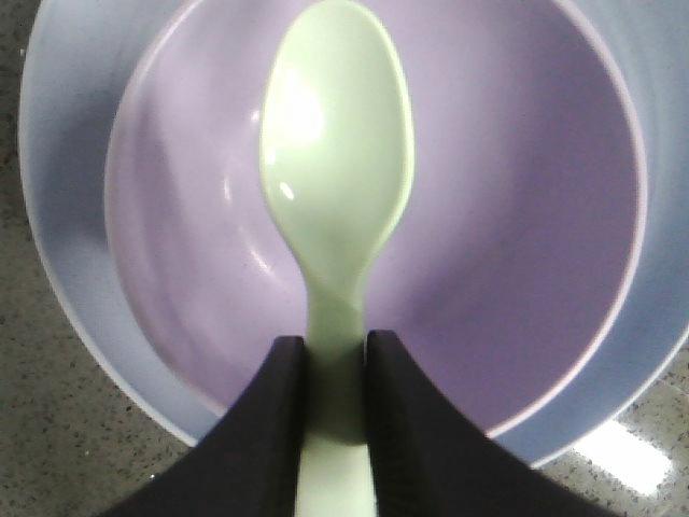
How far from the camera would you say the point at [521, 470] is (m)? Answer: 0.068 meters
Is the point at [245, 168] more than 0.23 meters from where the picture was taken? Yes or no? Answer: no
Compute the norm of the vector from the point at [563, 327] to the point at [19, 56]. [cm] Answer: 19.2 centimeters
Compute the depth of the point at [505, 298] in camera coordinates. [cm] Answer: 16.4 centimeters
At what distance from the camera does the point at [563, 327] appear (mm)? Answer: 145 millimeters
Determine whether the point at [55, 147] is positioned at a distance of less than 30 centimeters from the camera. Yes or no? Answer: yes
